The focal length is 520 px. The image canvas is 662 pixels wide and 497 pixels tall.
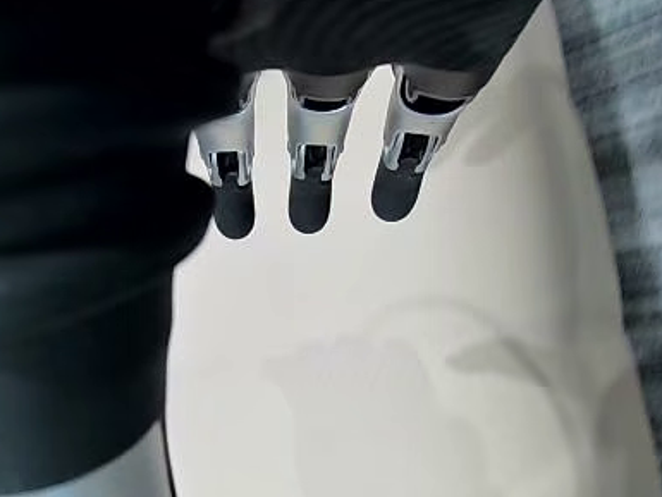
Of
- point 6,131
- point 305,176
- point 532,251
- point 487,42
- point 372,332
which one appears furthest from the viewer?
point 532,251

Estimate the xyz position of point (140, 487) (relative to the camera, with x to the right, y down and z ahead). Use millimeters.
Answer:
(-26, 33, 67)

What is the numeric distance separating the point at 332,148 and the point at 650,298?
0.486 m

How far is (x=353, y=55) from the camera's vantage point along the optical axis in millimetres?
85

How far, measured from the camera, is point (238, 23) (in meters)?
0.063

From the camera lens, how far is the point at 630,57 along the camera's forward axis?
548 mm

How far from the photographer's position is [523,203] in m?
0.382

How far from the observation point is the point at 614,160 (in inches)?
21.73

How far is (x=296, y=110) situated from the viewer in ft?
0.468

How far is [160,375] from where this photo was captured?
6.5 centimetres

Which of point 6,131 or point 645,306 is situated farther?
point 645,306

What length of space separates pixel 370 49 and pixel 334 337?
238 mm

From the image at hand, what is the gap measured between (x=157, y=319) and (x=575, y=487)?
34.3cm

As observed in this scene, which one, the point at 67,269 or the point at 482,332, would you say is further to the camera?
the point at 482,332

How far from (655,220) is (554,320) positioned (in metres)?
0.239

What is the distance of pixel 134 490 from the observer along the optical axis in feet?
0.219

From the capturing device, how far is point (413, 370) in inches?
11.74

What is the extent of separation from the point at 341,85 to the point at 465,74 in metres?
0.027

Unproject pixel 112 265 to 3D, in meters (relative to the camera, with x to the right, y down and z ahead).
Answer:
(-0.023, 0.002, 0.053)

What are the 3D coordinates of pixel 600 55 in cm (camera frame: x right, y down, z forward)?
(26.3, -18.9, 55.9)

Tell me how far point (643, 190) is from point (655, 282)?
3.50 inches

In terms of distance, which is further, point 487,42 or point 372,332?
point 372,332

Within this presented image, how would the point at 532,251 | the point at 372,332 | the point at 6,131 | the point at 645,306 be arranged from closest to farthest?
the point at 6,131 → the point at 372,332 → the point at 532,251 → the point at 645,306
